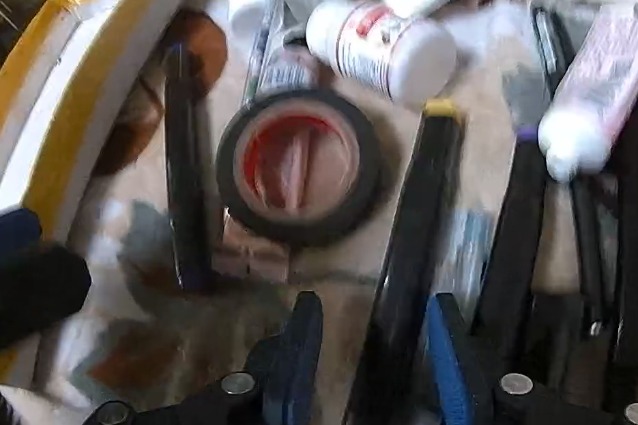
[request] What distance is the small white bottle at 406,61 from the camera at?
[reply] 14.1 cm.
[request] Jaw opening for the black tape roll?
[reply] 6.1 cm.
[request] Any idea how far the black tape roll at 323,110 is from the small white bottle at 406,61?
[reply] 3.5 cm.
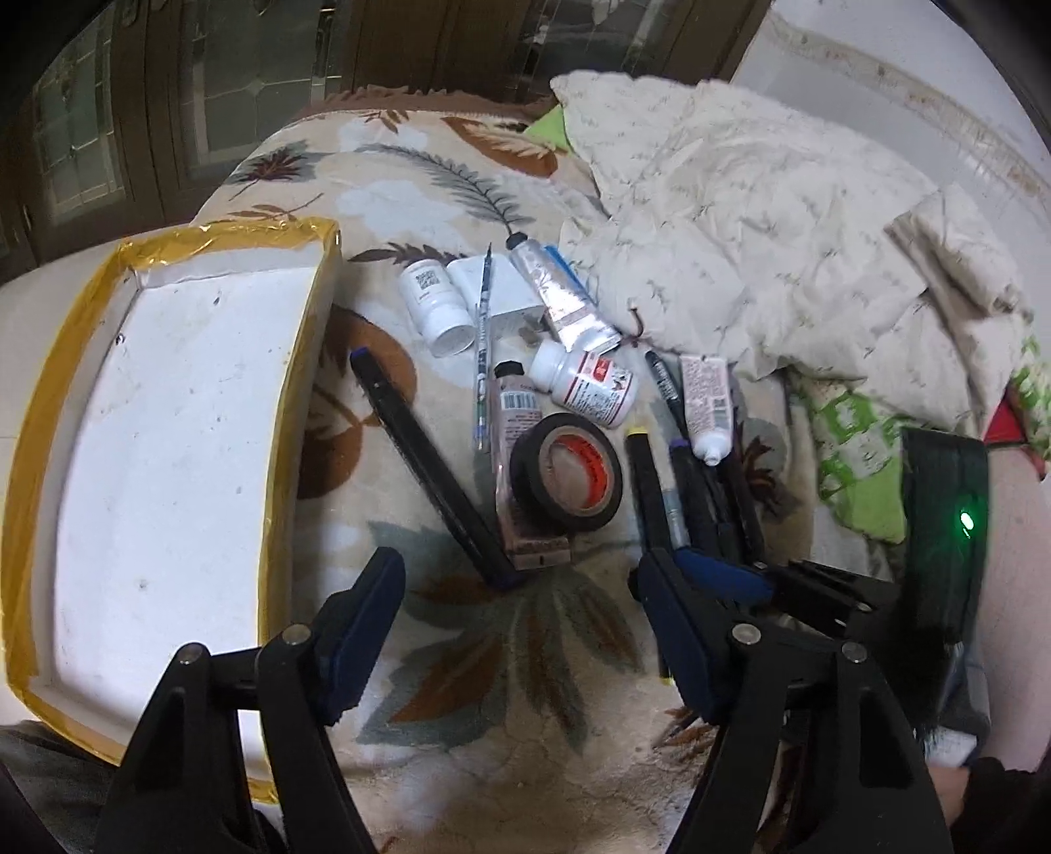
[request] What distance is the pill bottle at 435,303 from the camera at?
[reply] 21.3 cm.
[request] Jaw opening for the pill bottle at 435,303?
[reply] 3.1 cm.
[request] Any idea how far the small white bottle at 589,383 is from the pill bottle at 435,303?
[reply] 9.6 cm.
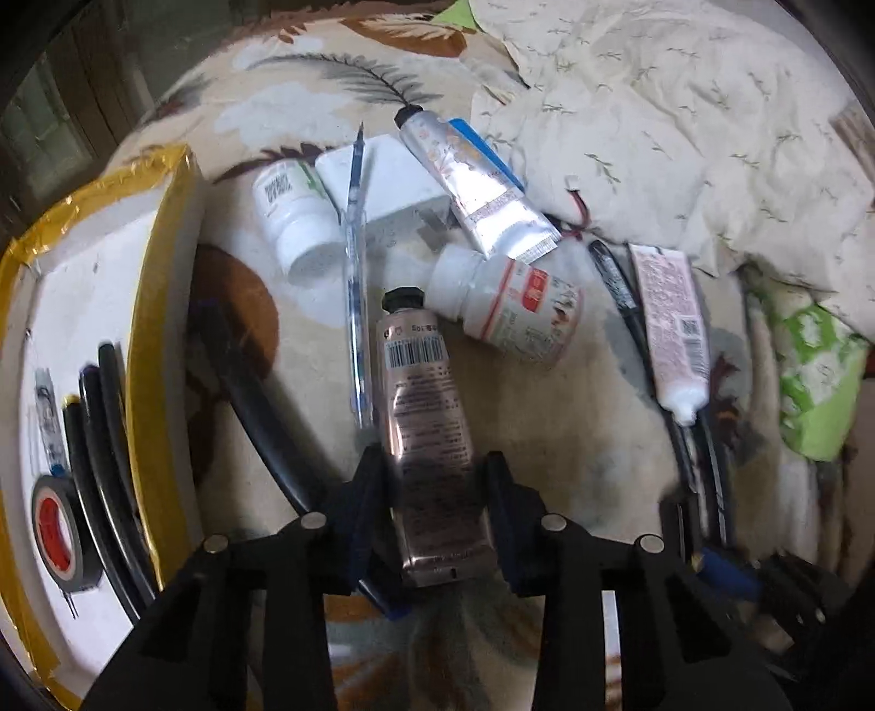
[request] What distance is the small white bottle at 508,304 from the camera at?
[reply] 11.1 cm.
